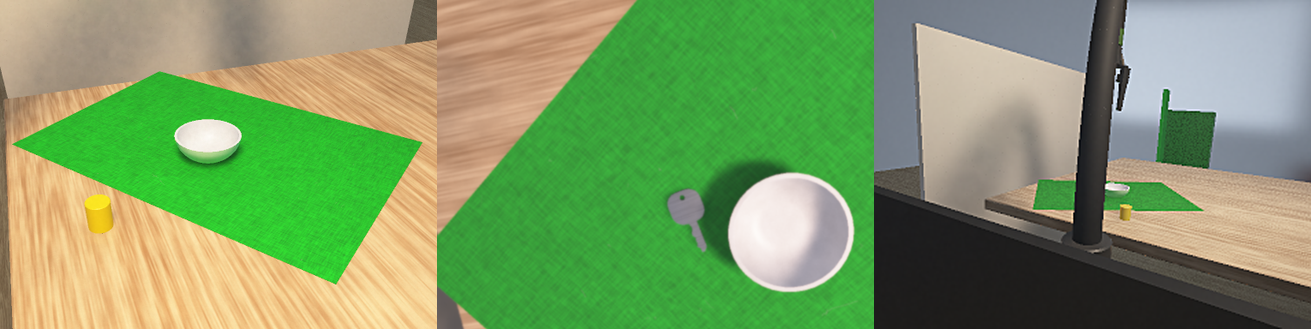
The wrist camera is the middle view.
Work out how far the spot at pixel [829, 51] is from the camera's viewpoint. Its depth is about 31.4 centimeters.
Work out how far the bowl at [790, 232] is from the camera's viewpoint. Its depth is about 32.8 centimeters.
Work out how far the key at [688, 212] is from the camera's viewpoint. Its depth is about 33.4 centimeters.
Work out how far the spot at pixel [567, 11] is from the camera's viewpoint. Its depth is about 32.7 centimeters.
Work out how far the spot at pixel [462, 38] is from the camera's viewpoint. Its depth is about 33.7 centimeters.
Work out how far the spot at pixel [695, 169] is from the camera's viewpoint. Its depth is about 33.3 centimeters.
